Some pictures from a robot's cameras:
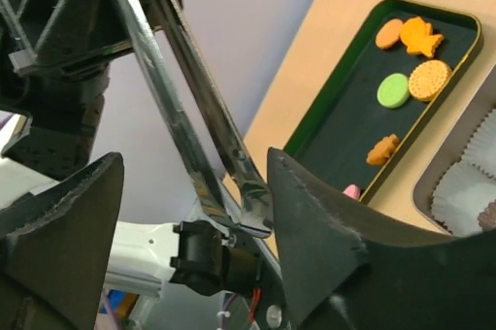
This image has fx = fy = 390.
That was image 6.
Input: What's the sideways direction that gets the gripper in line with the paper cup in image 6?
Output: right
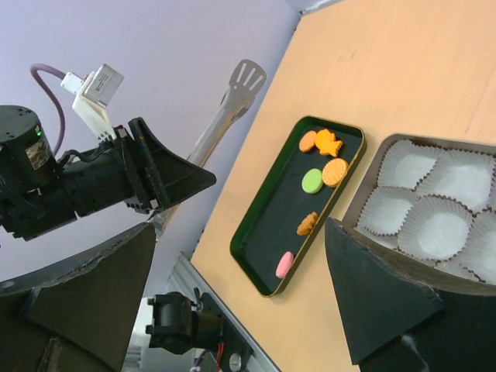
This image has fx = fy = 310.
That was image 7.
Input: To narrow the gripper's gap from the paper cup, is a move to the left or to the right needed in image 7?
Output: right
